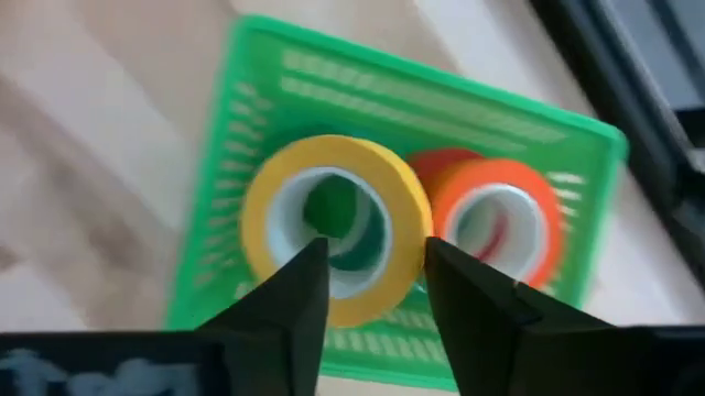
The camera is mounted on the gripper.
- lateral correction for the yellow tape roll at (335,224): left
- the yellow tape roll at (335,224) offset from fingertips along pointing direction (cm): 4.4
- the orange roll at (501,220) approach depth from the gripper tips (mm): 40
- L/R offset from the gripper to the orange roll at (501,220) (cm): 5.2 right
